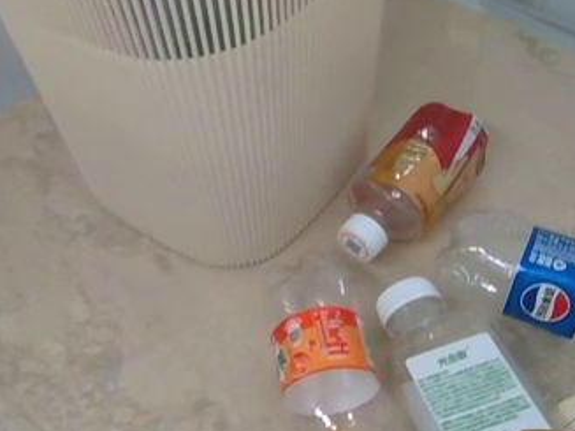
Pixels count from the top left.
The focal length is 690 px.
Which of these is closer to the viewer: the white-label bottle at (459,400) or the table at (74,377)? the white-label bottle
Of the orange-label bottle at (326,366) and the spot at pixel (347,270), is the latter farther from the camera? Yes.
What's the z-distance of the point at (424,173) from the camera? Roughly 48.9 cm from the viewpoint.
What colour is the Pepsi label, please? Mostly blue
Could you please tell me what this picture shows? Several plastic bottles with colourful labels lie on a beige surface beside a ribbed, cream-coloured container.
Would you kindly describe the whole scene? A cream-coloured container with vertical ribs stands on a mottled beige surface. Four clear plastic bottles lie next to it, with labels in red and yellow, orange, white and green, and blue. Two of the bottles have visible white caps.
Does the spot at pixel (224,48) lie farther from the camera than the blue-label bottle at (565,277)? No.
